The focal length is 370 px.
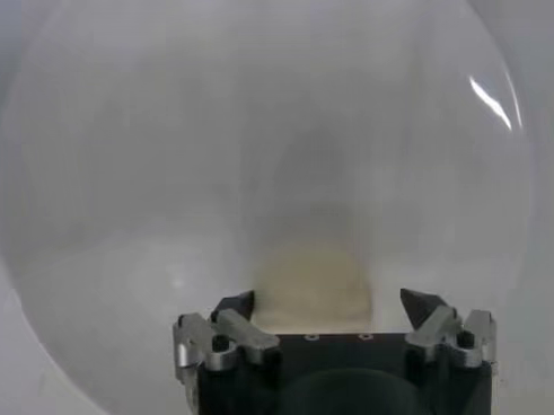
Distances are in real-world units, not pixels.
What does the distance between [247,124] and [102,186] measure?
3.38 inches

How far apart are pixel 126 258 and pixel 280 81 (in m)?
0.134

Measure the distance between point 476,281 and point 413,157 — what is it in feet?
0.313

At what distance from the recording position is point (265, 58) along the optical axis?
21.8cm

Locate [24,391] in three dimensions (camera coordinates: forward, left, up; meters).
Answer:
(0.222, 0.142, -0.105)

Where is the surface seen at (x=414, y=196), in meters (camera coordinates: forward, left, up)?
(0.240, -0.092, 0.007)

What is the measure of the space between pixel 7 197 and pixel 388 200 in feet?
0.685

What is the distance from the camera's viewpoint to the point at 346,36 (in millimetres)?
221

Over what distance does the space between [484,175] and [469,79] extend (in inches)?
2.45

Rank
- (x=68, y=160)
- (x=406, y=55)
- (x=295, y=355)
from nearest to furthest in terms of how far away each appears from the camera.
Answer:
(x=295, y=355) → (x=68, y=160) → (x=406, y=55)

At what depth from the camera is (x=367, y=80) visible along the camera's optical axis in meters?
0.228

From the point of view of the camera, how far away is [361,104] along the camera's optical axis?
0.753 ft

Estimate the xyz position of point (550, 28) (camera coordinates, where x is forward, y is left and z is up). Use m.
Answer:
(0.254, -0.200, 0.131)

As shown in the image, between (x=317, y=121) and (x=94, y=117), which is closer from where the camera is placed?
(x=94, y=117)

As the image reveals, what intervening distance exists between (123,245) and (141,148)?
5.5 cm

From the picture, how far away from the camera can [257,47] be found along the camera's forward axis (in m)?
0.216

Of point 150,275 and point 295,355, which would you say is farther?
point 150,275

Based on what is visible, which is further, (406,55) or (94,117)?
(406,55)

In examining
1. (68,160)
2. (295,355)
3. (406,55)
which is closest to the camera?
(295,355)

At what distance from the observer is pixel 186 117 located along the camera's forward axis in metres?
0.215

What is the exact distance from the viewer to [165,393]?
0.696 feet

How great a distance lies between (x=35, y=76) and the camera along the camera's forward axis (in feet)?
0.613

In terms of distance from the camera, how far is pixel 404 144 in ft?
0.774
